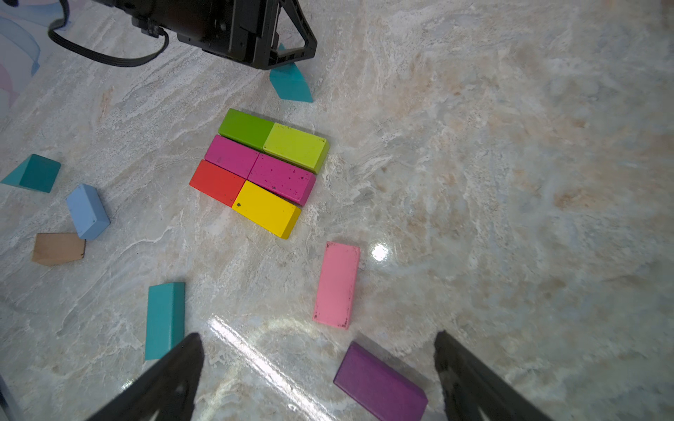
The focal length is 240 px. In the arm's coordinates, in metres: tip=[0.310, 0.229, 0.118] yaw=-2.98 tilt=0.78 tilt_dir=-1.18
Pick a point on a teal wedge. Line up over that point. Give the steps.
Teal wedge: pixel (292, 85)
Where the gripper would land: (349, 317)
Gap right in the image: about -0.053 m
Gap up in the image: about 0.205 m
Image right, in the arm's axes = (cos(yaw), sin(yaw)) = (cos(-2.98), sin(-2.98)) = (-0.987, -0.161)
Image up, in the arm's axes = (-sin(yaw), cos(yaw)) = (0.161, -0.987)
Move = gap right * image right + gap up * image up = -0.053 * (-0.987, -0.161) + 0.205 * (0.161, -0.987) = (0.085, -0.194) m
Goal = tip + move = (0.310, 0.229) + (0.085, -0.194) = (0.395, 0.035) m
Distance to move = sqrt(0.085^2 + (-0.194)^2) = 0.212 m
Lined up before the move (within 0.02 m)? 0.212 >= 0.02, so no
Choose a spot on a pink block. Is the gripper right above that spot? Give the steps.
Pink block: pixel (337, 284)
Where the gripper would land: (349, 317)
Gap right in the image: about -0.008 m
Gap up in the image: about 0.023 m
Image right, in the arm's axes = (cos(yaw), sin(yaw)) = (cos(-2.98), sin(-2.98)) = (-0.987, -0.161)
Image up, in the arm's axes = (-sin(yaw), cos(yaw)) = (0.161, -0.987)
Move = gap right * image right + gap up * image up = -0.008 * (-0.987, -0.161) + 0.023 * (0.161, -0.987) = (0.012, -0.021) m
Goal = tip + move = (0.310, 0.229) + (0.012, -0.021) = (0.322, 0.208) m
Distance to move = sqrt(0.012^2 + (-0.021)^2) = 0.024 m
Lined up (within 0.02 m)? 0.024 >= 0.02, so no
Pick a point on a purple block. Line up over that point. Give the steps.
Purple block: pixel (379, 387)
Where the gripper would land: (349, 317)
Gap right in the image: about 0.021 m
Gap up in the image: about -0.042 m
Image right, in the arm's axes = (cos(yaw), sin(yaw)) = (cos(-2.98), sin(-2.98)) = (-0.987, -0.161)
Image up, in the arm's axes = (-sin(yaw), cos(yaw)) = (0.161, -0.987)
Move = gap right * image right + gap up * image up = 0.021 * (-0.987, -0.161) + (-0.042) * (0.161, -0.987) = (-0.027, 0.038) m
Goal = tip + move = (0.310, 0.229) + (-0.027, 0.038) = (0.283, 0.267) m
Distance to move = sqrt((-0.027)^2 + 0.038^2) = 0.047 m
Lined up before the move (within 0.02 m)? 0.047 >= 0.02, so no
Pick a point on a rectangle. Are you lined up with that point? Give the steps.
Rectangle: pixel (262, 171)
Where the gripper would land: (349, 317)
Gap right in the image: about -0.082 m
Gap up in the image: about 0.121 m
Image right, in the arm's axes = (cos(yaw), sin(yaw)) = (cos(-2.98), sin(-2.98)) = (-0.987, -0.161)
Image up, in the arm's axes = (-sin(yaw), cos(yaw)) = (0.161, -0.987)
Move = gap right * image right + gap up * image up = -0.082 * (-0.987, -0.161) + 0.121 * (0.161, -0.987) = (0.100, -0.106) m
Goal = tip + move = (0.310, 0.229) + (0.100, -0.106) = (0.410, 0.123) m
Distance to move = sqrt(0.100^2 + (-0.106)^2) = 0.146 m
Lined up (within 0.02 m)? 0.146 >= 0.02, so no
